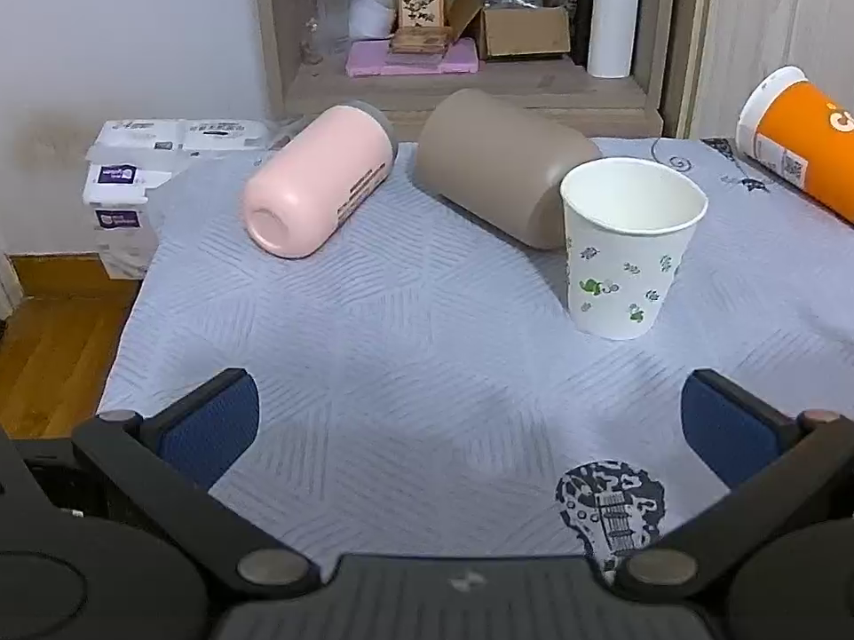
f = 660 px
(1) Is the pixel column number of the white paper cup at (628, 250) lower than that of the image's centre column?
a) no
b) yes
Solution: a
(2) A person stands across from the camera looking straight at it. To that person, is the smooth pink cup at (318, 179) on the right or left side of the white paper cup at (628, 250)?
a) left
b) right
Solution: b
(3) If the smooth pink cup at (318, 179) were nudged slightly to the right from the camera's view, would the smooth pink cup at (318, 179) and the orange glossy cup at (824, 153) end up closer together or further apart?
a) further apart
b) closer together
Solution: b
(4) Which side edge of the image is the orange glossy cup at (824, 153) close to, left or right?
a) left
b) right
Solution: b
